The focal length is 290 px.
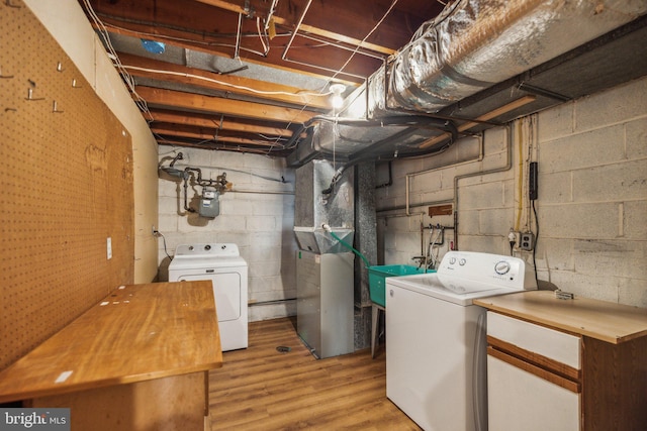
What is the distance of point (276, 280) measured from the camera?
391cm

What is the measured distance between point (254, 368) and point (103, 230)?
71.0 inches

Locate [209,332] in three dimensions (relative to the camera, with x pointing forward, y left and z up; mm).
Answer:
(962, 382, -394)

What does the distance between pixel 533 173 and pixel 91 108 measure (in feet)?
8.16

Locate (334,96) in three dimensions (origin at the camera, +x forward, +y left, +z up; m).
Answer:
(2.12, -0.08, 0.88)

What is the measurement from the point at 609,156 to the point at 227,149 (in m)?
3.51

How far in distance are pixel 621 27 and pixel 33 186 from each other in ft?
6.85

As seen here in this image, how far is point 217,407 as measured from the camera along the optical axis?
6.64 ft

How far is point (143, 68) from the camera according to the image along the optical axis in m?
1.78

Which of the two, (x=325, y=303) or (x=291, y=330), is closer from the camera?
(x=325, y=303)

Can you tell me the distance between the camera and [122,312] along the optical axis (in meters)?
1.18

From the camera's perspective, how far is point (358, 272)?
9.91 feet

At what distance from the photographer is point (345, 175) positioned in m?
2.95

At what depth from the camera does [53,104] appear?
933mm

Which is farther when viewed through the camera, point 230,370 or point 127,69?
point 230,370

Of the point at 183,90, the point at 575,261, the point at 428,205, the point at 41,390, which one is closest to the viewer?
the point at 41,390

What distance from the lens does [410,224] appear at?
9.77 ft

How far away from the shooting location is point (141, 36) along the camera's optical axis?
1.43 metres

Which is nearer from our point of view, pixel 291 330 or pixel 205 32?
pixel 205 32

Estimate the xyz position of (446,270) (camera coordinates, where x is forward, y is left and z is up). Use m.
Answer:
(2.21, -0.95, -0.42)

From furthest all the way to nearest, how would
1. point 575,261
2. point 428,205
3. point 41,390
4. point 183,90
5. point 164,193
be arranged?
point 164,193 > point 428,205 > point 183,90 > point 575,261 > point 41,390

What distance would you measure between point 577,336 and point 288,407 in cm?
177

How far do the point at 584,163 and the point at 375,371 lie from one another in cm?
215
